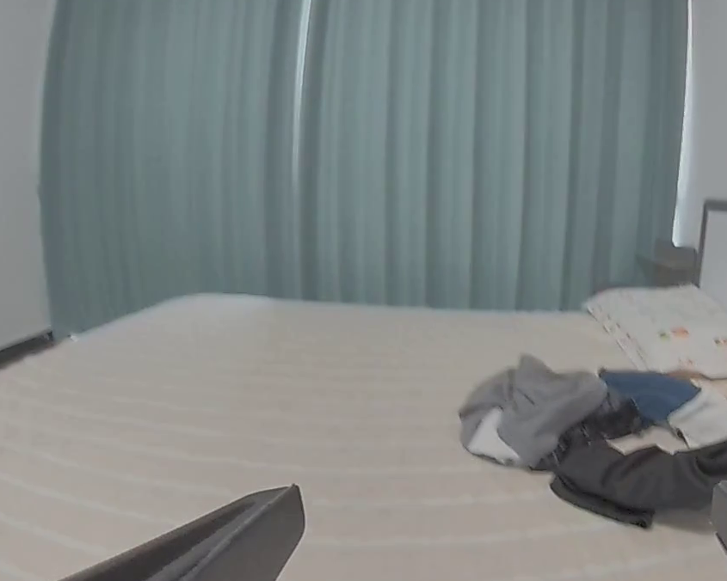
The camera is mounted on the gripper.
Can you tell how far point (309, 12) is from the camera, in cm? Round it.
183 cm
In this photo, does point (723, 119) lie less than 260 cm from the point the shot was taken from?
yes
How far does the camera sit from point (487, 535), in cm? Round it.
51 cm
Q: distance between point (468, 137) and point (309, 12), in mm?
916 mm
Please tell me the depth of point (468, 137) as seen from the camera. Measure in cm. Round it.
177 cm
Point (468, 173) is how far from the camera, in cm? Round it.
180 cm
